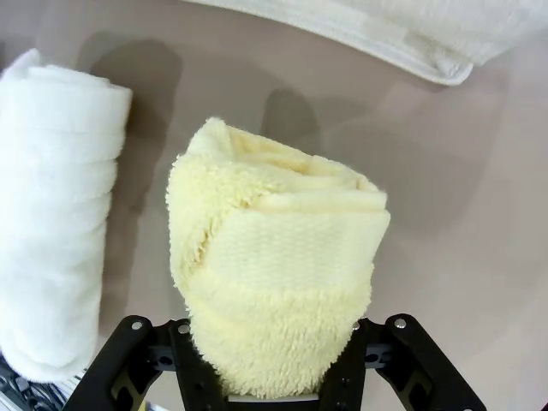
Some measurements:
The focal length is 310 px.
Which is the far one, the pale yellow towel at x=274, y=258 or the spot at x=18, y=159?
the spot at x=18, y=159
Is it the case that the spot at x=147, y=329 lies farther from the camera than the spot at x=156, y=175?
no
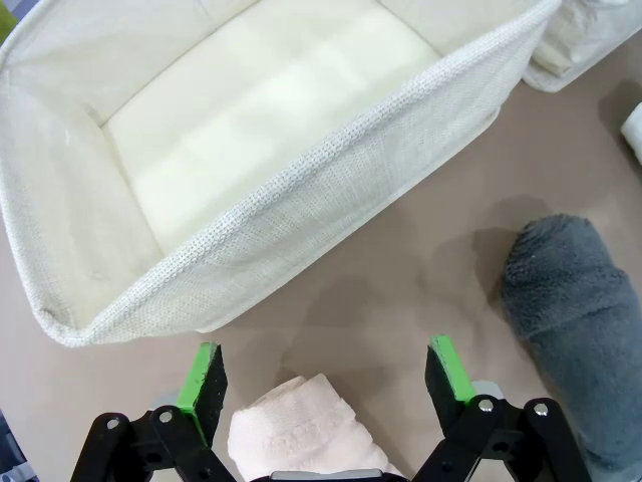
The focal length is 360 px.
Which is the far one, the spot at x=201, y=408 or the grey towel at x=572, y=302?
the grey towel at x=572, y=302
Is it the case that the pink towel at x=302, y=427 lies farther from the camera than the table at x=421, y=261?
no
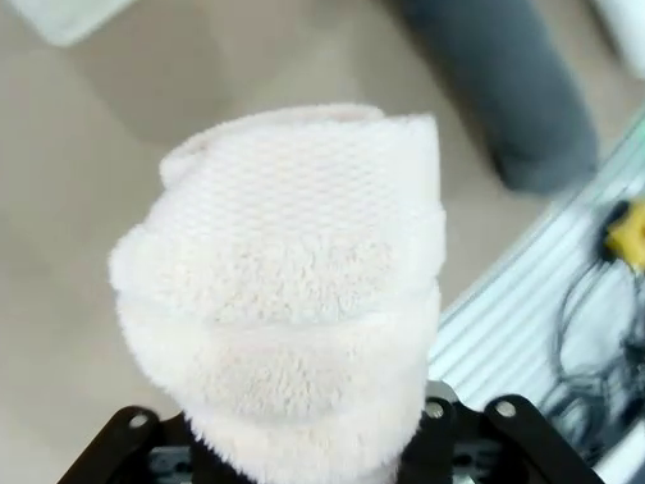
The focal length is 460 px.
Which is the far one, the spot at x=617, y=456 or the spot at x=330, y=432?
the spot at x=617, y=456
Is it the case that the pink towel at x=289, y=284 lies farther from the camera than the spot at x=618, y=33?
no
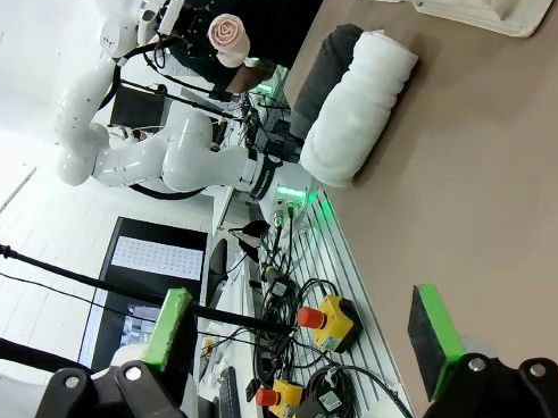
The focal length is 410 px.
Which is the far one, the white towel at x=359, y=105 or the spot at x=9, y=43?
the spot at x=9, y=43
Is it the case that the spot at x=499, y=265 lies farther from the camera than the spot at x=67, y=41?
no
